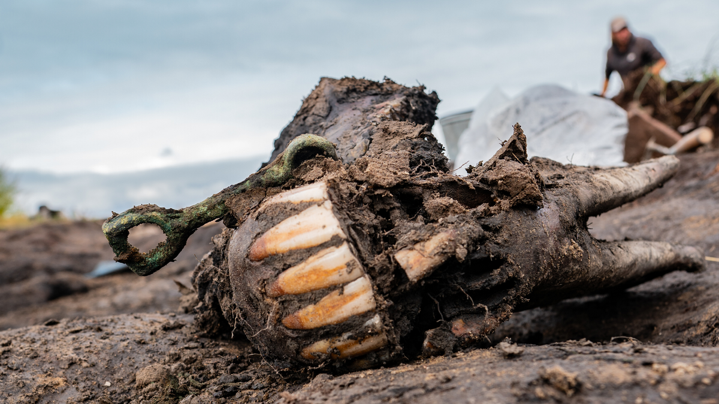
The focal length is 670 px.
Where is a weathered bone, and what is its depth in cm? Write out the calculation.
Location: (413, 236)
Endpoints: (198, 269), (697, 251)
Size in pixels = √((697 − 198)² + (269 − 251)²) = 499 px
Physical size ≈ 19.2 cm
Distance from the camera = focal length × physical size ÷ size in pixels = 670 × 19.2 ÷ 499 = 25.8 cm
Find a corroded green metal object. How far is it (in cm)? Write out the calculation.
Location: (204, 209)
Endpoints: (115, 254), (331, 142)
Size in pixels = √((331 − 115)² + (254 − 142)²) = 243 px
Physical size ≈ 9.9 cm
Distance from the camera = focal length × physical size ÷ size in pixels = 670 × 9.9 ÷ 243 = 27.3 cm
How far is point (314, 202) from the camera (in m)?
0.241
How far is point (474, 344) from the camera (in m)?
0.253
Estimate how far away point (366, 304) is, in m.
0.233
